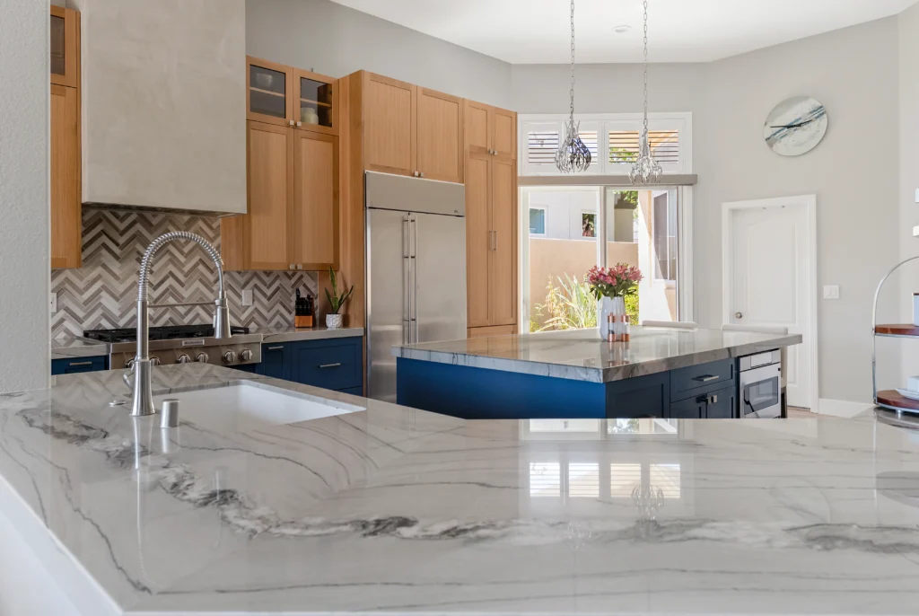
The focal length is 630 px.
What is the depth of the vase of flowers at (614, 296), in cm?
326.4
